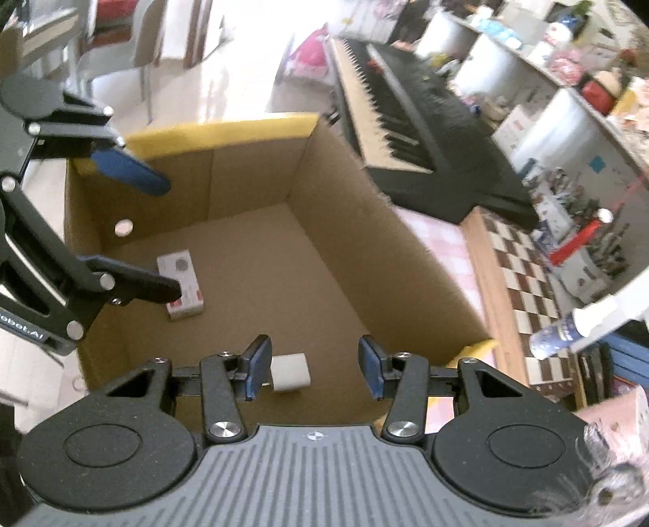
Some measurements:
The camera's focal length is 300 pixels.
Relative to the camera, the point at (63, 279) sits at a depth of 87 mm.
Measured from the camera, the point at (157, 124) is 1473 mm away.
Along the camera's viewing axis, the point at (133, 439) is 46 mm out.
The straight-line distance between the point at (362, 277) and the point at (279, 99) is 2138 mm.
The distance from the camera to the point at (229, 191) comes out to 276 mm.
The estimated depth of the point at (362, 277) from the camera is 263 mm.
The z-distance from the camera to the point at (203, 288) is 259 mm.
The depth of the point at (279, 99) is 1968 mm.
